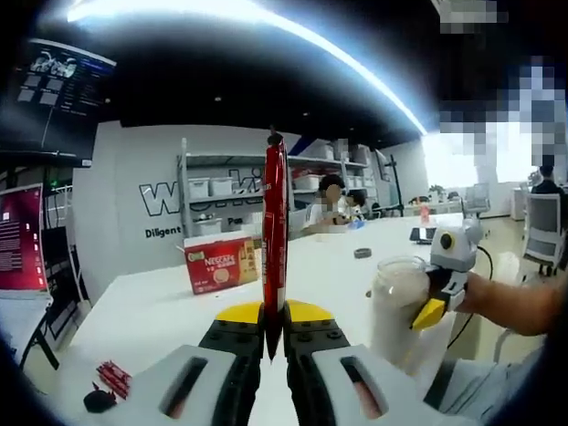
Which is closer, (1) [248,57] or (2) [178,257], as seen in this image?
(1) [248,57]

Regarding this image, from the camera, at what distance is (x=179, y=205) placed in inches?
98.00

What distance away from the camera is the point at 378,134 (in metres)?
4.336

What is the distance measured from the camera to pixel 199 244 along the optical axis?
0.597 metres

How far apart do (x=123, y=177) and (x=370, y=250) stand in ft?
9.656

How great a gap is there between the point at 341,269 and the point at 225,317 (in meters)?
0.651

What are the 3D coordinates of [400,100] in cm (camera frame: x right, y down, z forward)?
(207.8, -198.5, 252.0)

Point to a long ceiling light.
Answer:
[276, 18]

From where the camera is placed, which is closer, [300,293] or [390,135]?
[300,293]

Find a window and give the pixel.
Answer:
(469, 156)

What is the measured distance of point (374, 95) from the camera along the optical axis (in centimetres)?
260.2

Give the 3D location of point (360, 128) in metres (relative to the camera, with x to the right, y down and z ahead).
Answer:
(1.782, -1.971, 3.928)

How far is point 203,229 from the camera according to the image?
2.104 m

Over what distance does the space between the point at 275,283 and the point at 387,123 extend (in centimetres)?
488.9

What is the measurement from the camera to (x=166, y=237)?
2.347 meters

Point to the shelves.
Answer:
(226, 198)

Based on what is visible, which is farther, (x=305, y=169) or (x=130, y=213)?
(x=305, y=169)

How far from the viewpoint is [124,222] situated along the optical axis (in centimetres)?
196.4

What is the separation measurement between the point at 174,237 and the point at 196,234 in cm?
54.8

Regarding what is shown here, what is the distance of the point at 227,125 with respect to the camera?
3.014 meters
